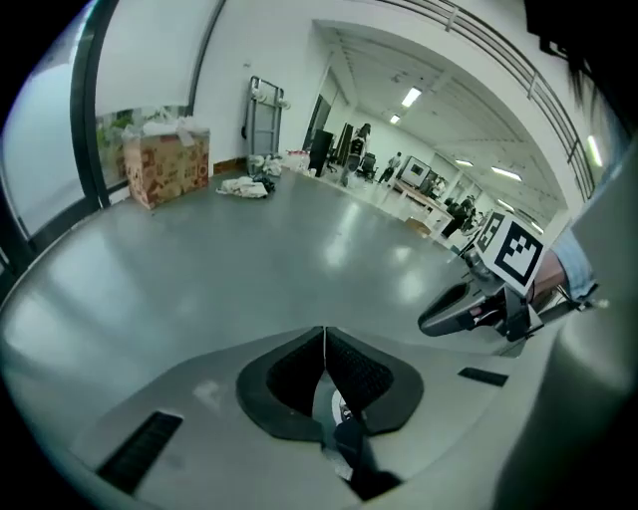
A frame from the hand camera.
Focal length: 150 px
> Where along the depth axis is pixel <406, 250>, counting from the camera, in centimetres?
I'd say 142.5 centimetres.
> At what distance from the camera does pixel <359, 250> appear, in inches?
Approximately 43.7 inches.
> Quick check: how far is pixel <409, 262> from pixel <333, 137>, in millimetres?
Straight line: 3357 millimetres.
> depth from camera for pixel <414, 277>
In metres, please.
It's 1.095 metres away.
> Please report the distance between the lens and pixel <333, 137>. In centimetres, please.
It's roughly 301.3 centimetres from the lens.
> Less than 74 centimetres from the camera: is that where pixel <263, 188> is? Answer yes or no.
No
